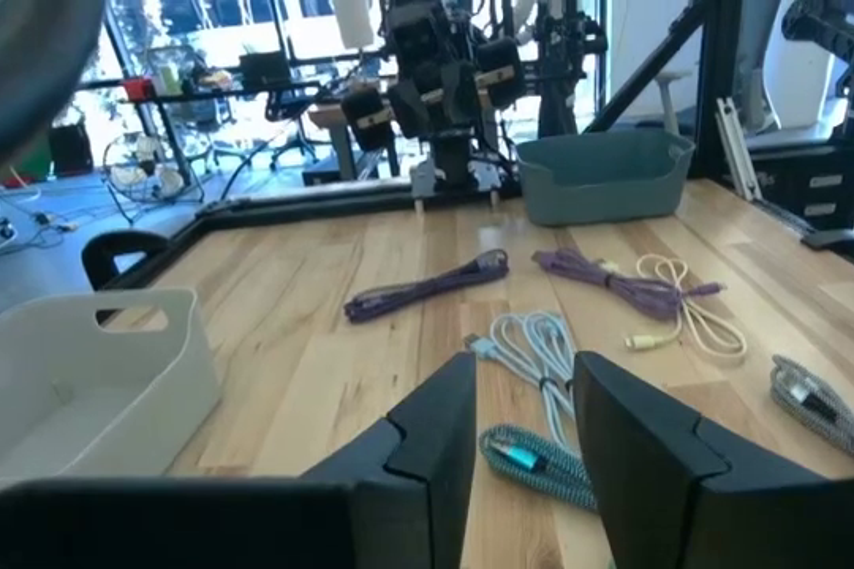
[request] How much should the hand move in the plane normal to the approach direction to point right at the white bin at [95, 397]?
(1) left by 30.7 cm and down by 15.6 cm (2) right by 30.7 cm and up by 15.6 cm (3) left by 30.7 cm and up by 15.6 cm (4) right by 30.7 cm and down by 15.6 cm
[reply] 1
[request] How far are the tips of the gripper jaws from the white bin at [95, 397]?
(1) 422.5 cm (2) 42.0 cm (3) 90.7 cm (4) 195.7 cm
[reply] 2
